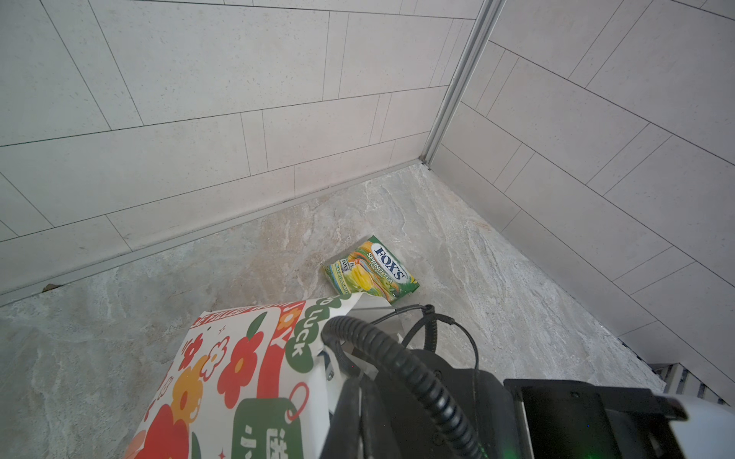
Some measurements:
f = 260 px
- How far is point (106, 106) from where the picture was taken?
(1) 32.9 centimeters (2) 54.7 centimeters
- (1) 32.9 centimeters
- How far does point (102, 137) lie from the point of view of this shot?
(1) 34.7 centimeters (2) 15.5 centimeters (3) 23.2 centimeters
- (1) 34.7 centimeters
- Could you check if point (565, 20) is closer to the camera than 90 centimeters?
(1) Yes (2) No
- (1) Yes
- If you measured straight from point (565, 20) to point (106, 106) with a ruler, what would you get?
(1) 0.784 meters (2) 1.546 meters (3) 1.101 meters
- (1) 0.784 meters
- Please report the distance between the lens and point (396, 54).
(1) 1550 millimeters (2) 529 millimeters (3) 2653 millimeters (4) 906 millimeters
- (2) 529 millimeters
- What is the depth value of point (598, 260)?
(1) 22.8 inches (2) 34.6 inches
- (1) 22.8 inches
